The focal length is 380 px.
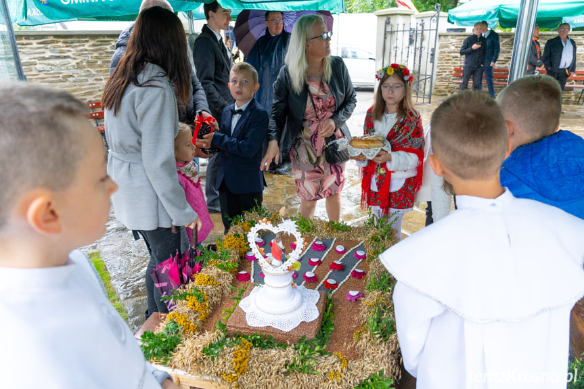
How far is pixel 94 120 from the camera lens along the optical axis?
693 centimetres

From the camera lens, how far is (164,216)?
2211mm

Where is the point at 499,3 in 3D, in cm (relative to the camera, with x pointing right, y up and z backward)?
(417, 385, -768)

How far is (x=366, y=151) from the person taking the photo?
2.77m

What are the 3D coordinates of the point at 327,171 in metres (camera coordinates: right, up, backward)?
(0.31, 0.20, -3.34)

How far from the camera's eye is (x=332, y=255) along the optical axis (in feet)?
8.65

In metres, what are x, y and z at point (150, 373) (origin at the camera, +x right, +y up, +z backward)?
(-0.36, -0.45, -0.96)

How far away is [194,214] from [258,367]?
3.25ft

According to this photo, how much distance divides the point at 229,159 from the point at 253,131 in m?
0.31

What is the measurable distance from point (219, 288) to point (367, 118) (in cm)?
176

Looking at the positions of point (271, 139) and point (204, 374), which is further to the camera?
point (271, 139)

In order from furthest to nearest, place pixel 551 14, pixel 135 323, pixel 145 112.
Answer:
pixel 551 14 → pixel 135 323 → pixel 145 112

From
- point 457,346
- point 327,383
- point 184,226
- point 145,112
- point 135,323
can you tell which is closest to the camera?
point 457,346

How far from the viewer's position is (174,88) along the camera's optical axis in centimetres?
210

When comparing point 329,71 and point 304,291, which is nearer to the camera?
point 304,291

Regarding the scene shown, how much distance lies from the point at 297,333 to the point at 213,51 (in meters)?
3.01

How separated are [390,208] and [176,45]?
1907 millimetres

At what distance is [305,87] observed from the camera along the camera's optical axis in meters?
3.14

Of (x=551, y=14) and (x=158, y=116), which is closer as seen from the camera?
(x=158, y=116)

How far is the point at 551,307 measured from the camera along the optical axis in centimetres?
125

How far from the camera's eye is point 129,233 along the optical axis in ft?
13.6

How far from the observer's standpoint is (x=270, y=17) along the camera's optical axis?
14.2ft

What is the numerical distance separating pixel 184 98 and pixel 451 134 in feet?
4.89
